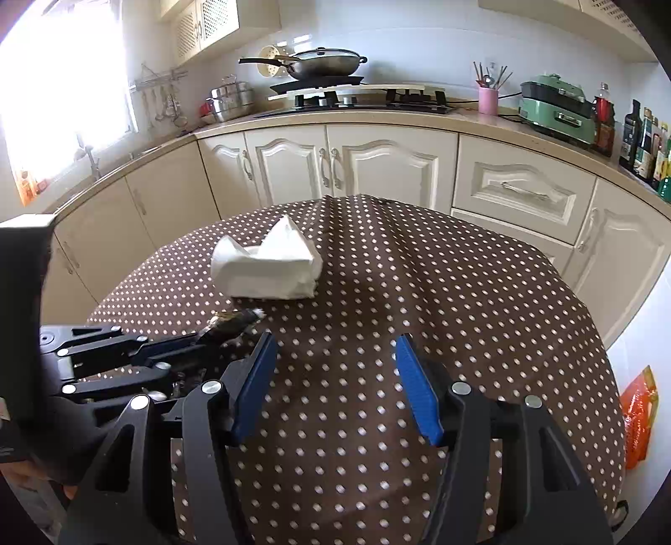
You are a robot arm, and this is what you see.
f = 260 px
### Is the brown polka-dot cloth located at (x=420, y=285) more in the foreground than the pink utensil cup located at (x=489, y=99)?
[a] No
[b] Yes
[b] Yes

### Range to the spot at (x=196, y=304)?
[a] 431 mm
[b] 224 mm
[b] 224 mm

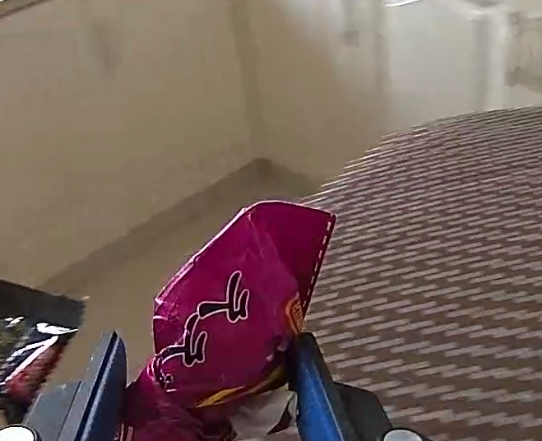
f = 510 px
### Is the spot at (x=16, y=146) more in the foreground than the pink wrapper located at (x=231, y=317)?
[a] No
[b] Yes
[a] No

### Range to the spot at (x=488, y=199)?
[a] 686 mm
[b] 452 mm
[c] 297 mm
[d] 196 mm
[c] 297 mm

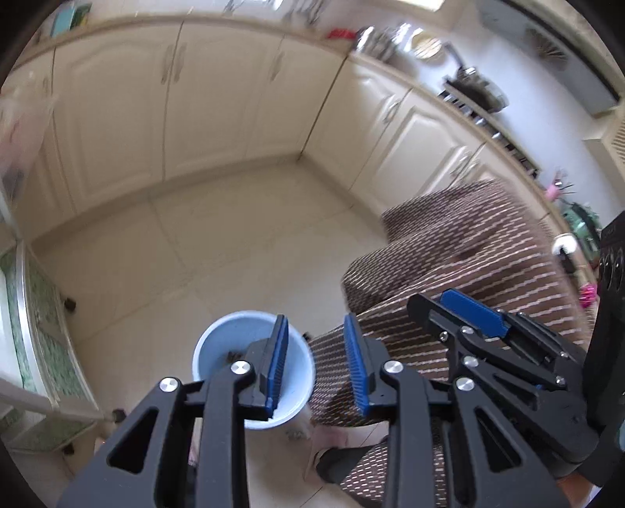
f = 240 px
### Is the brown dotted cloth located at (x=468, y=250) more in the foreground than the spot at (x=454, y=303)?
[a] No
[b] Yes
[a] No

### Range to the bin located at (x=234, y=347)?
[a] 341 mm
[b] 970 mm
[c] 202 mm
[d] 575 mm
[d] 575 mm

